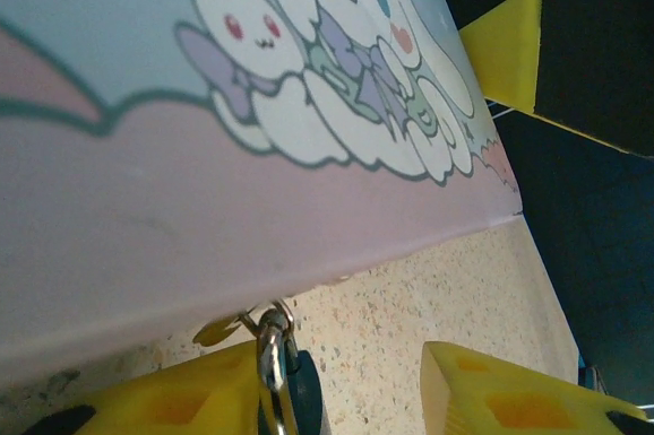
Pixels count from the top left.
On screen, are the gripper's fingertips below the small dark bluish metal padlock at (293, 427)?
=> No.
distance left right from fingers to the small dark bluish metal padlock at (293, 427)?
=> I need to move sideways to line up with the small dark bluish metal padlock at (293, 427), and the move is 10 millimeters left.
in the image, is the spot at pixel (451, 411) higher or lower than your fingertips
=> The spot at pixel (451, 411) is lower in the image.
